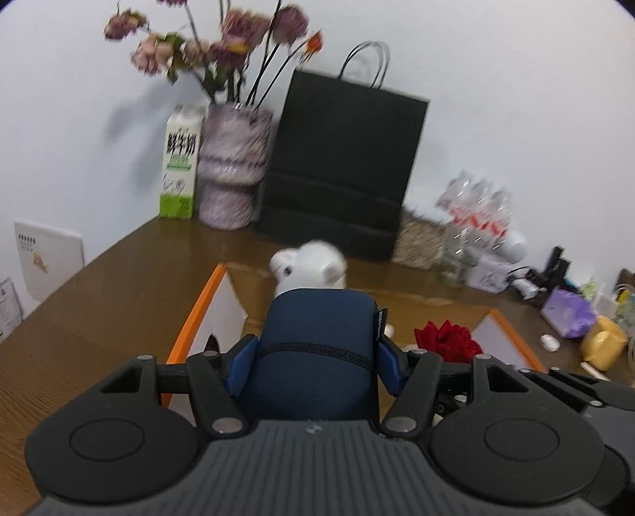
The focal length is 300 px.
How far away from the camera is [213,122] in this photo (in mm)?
470

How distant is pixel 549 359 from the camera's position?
36.7cm

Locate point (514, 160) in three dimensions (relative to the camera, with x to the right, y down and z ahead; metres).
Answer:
(0.494, -0.260, 0.582)

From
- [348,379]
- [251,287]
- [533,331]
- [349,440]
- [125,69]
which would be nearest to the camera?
[349,440]

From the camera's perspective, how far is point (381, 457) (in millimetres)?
48

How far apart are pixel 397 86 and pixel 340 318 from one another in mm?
594

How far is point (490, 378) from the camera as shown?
0.083 metres

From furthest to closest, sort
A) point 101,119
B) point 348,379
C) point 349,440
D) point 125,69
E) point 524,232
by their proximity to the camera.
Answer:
point 524,232 → point 101,119 → point 125,69 → point 348,379 → point 349,440

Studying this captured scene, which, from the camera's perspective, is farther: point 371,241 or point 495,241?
point 495,241

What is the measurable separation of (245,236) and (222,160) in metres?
0.151

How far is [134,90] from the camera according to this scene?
53.0 centimetres

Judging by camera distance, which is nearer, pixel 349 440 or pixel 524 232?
pixel 349 440

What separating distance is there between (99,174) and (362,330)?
82.1 cm

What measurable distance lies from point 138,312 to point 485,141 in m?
0.749

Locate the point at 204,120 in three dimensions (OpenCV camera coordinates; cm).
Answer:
(-21.3, -27.9, 49.4)

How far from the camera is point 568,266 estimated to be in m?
0.630

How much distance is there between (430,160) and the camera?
23.61 inches

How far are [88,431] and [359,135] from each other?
0.533 metres

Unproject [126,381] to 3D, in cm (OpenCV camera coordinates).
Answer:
(-6.1, 3.8, 7.6)

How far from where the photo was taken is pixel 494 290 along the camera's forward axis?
57.3 centimetres

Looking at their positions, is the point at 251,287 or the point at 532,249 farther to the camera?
the point at 532,249

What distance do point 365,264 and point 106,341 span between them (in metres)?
0.455

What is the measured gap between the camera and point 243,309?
0.312m
